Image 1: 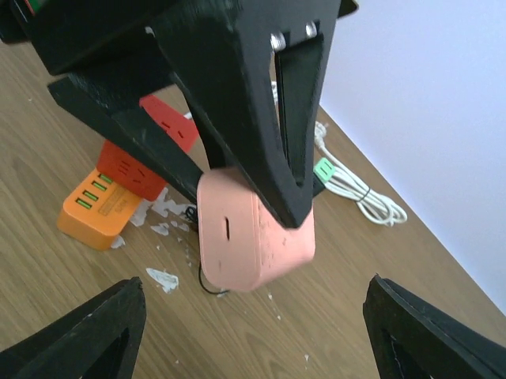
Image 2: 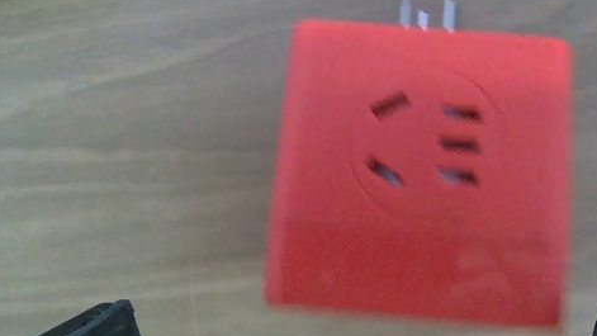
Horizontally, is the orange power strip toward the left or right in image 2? right
